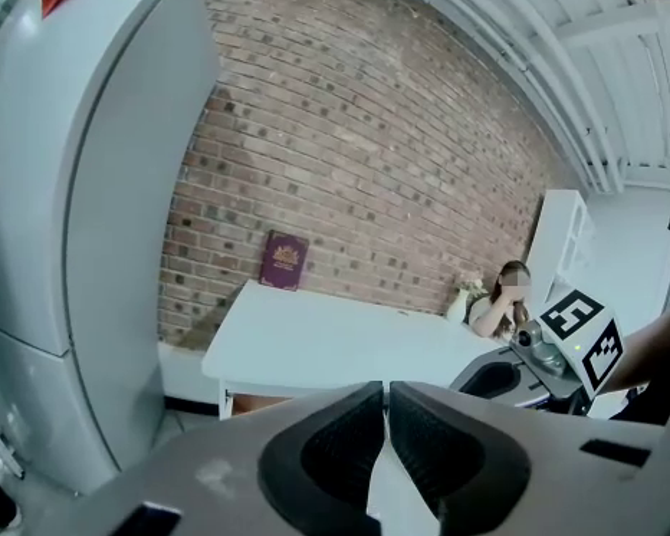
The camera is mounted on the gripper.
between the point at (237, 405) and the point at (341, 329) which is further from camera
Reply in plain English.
Of the point at (237, 405) and the point at (341, 329), the camera is farther from the point at (341, 329).
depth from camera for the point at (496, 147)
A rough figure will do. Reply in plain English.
The depth of the point at (496, 147) is 1055 mm.
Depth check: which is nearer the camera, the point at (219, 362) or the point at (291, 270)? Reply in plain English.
Of the point at (219, 362) and the point at (291, 270), the shallower in depth is the point at (219, 362).
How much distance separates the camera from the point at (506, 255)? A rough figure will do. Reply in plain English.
From the viewpoint of this photo, the point at (506, 255) is 1263 mm away.
